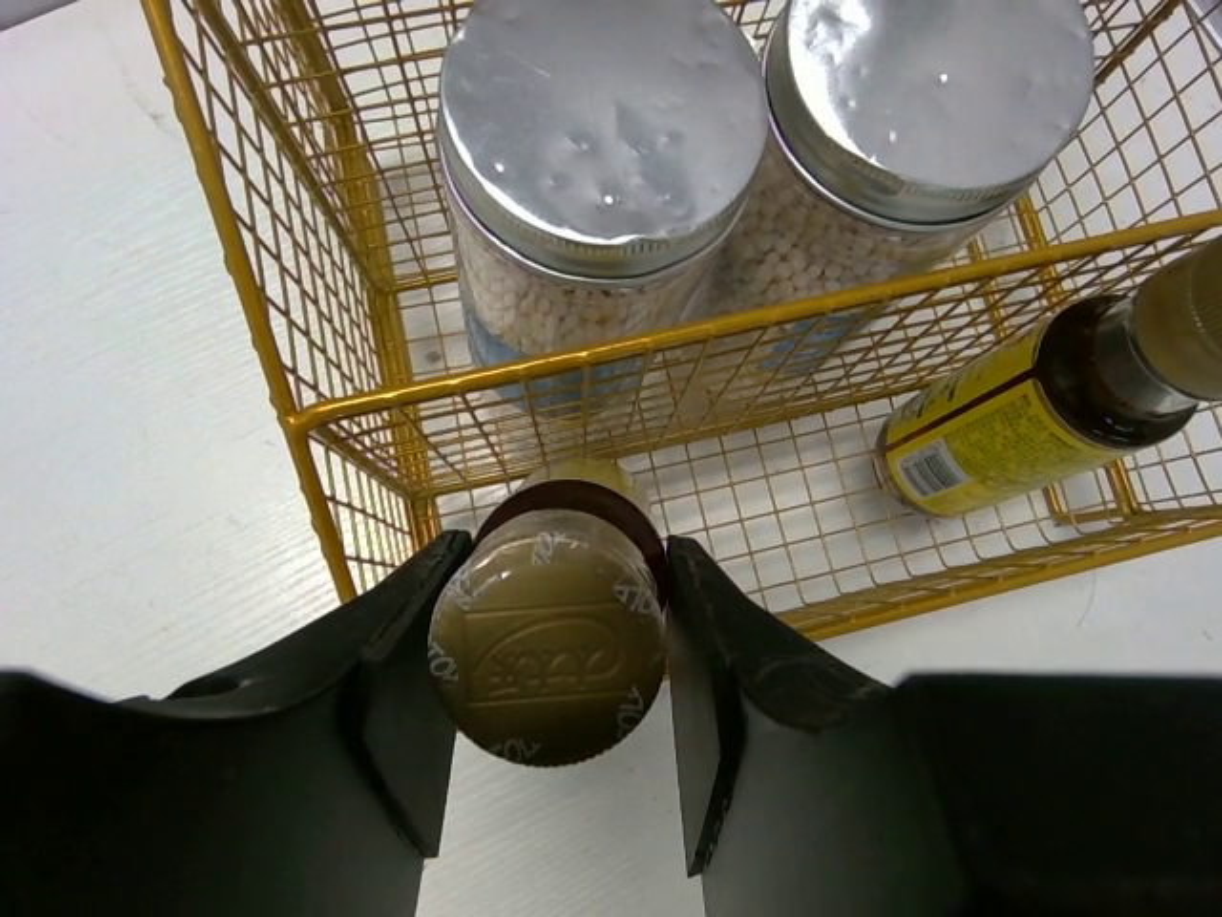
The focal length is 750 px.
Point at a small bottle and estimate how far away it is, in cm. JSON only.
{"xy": [1100, 383], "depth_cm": 16.2}
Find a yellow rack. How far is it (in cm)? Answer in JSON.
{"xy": [379, 344], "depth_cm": 28.6}
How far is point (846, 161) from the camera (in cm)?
13.1
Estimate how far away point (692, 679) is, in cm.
7.8
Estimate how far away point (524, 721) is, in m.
0.092
